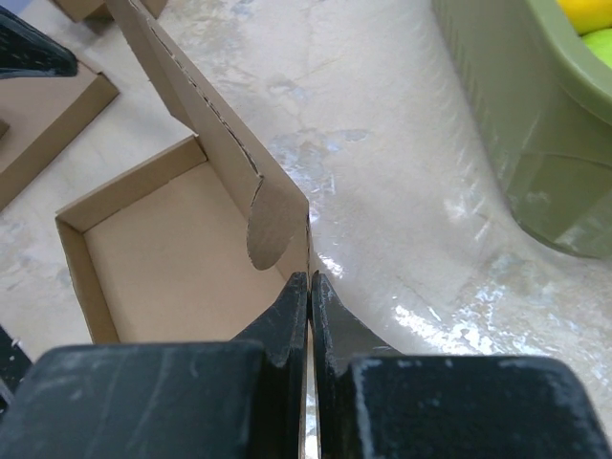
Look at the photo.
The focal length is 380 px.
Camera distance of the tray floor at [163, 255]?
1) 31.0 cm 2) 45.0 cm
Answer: 1)
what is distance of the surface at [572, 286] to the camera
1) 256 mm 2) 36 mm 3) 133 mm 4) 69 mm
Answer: 1)
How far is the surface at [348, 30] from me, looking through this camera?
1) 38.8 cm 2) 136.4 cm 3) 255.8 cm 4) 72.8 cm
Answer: 1)
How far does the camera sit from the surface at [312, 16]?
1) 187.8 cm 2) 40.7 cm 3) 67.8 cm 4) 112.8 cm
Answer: 2)
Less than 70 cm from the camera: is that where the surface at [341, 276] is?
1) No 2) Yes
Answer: 2)
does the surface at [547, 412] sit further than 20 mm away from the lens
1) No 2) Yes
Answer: 2)
